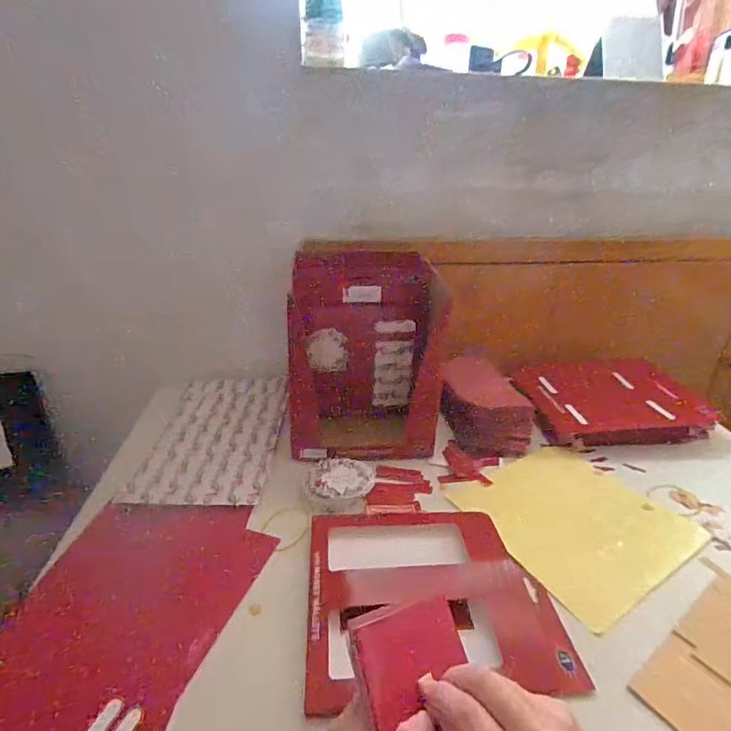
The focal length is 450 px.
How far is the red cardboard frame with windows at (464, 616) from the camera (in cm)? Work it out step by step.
Edges: (304, 690), (594, 690)
Real size: about 28.6 cm
Apparent size = 594 - 304 = 290 px
Distance = focal length * real size / apparent size = 450 * 28.6 / 290 = 44.4 cm
